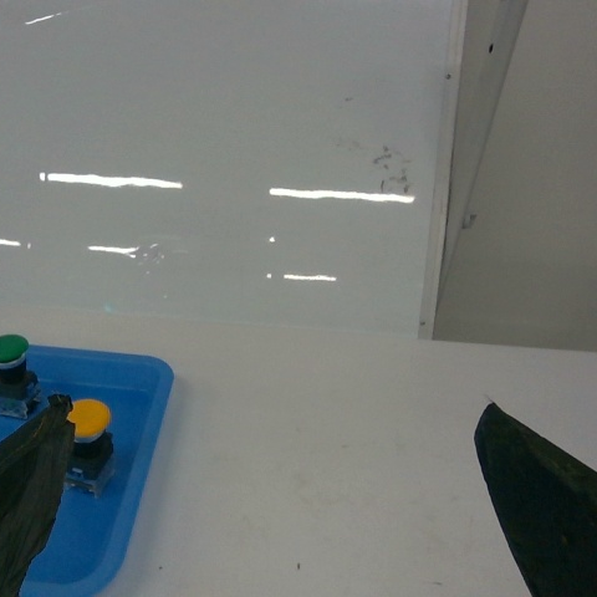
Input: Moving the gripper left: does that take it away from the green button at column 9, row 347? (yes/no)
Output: no
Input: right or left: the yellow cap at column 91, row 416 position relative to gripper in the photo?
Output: left
